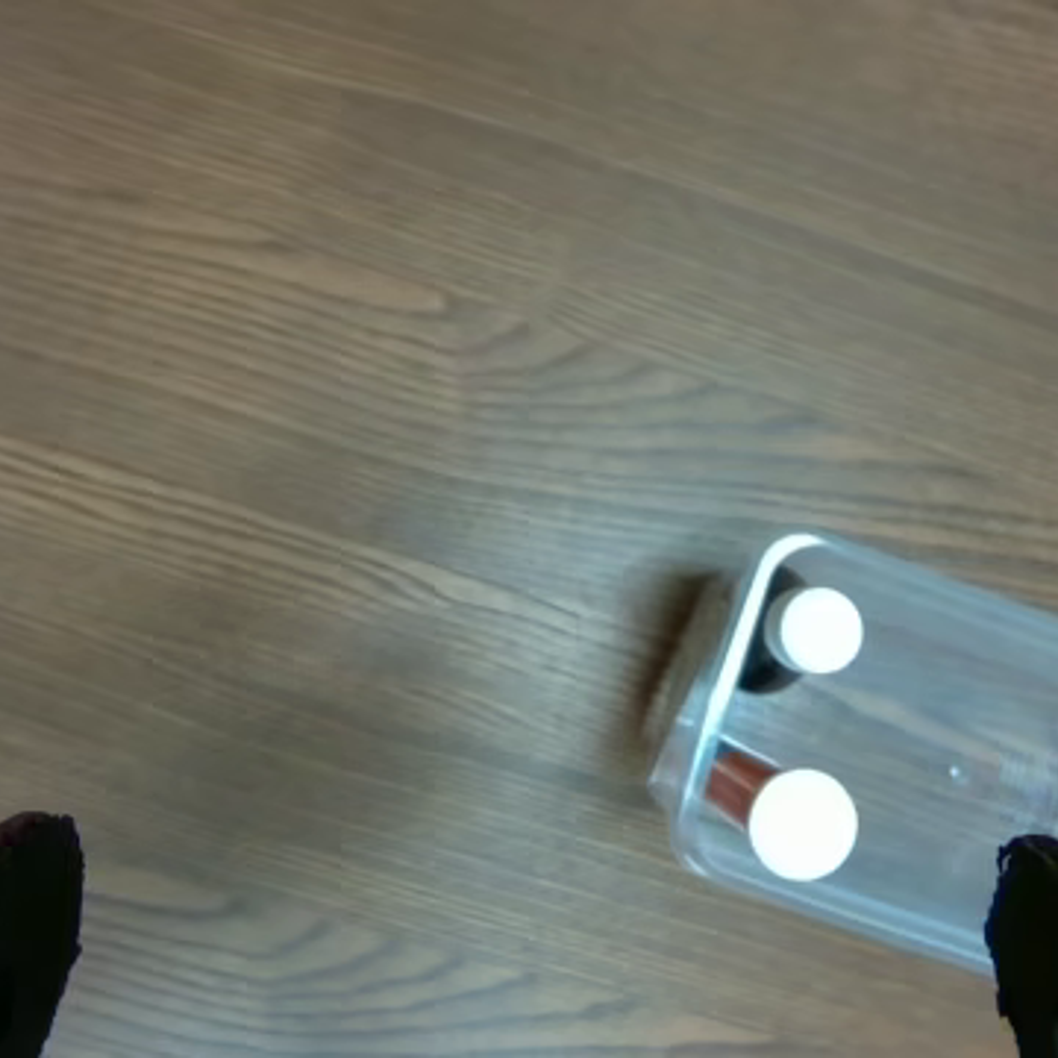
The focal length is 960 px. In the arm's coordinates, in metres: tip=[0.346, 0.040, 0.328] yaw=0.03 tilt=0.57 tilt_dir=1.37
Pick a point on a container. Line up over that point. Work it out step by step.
Container: at (983, 724)
Spot straight below the gripper: (422, 683)
Gap right in the image ≈ 0.268 m
Gap up in the image ≈ -0.019 m
Image right, in the arm's axes = (cos(yaw), sin(yaw)) = (cos(0.03), sin(0.03)) = (1.000, 0.030)
Image up, in the arm's axes = (-sin(yaw), cos(yaw)) = (-0.030, 1.000)
Move = gap right × image right + gap up × image up = 0.268 × (1.000, 0.030) + (-0.019) × (-0.030, 1.000) = (0.269, -0.011) m
New position = tip + move = (0.346, 0.040) + (0.269, -0.011) = (0.615, 0.029) m
Length of the move = √(0.269² + (-0.011)²) = 0.269 m
Already lined up (within 0.02 m)? 0.269 ≥ 0.02, so no
